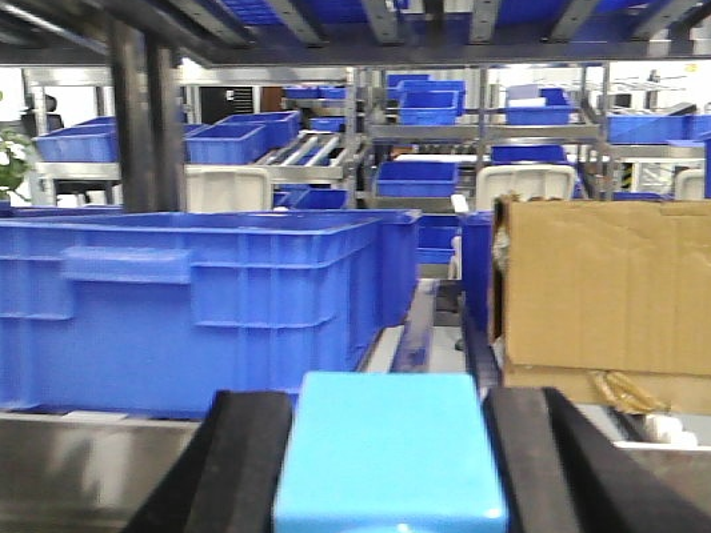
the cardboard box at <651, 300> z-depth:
583 mm
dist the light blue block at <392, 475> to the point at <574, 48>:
1114 mm
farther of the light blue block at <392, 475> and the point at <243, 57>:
the point at <243, 57>
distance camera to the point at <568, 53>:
1077 mm
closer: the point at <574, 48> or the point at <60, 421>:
the point at <60, 421>
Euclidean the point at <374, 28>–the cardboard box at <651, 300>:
641 mm
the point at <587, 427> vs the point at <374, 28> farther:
the point at <374, 28>
